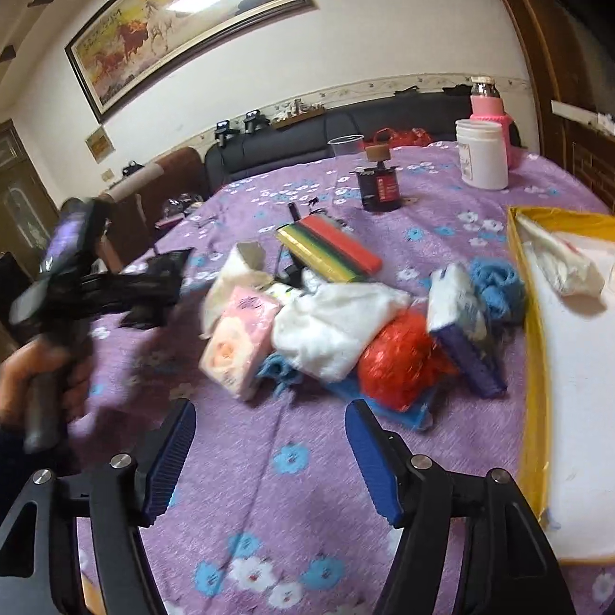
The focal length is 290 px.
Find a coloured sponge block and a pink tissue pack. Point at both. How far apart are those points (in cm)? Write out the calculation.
Coloured sponge block: pixel (330, 251), depth ≈ 22.4 cm
Pink tissue pack: pixel (238, 341), depth ≈ 21.6 cm
Difference across the image ≈ 10.1 cm
Depth difference = 22.4 − 21.6 = 0.8 cm
Distance = √(difference across the image² + depth difference²) = √(10.1² + 0.8²) = 10.1 cm
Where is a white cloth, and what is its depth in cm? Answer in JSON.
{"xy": [330, 322], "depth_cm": 16.7}
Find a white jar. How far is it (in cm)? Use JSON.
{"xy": [482, 154], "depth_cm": 28.7}
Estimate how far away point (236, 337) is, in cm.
21.8
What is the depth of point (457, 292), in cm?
13.1
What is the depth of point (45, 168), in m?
2.21
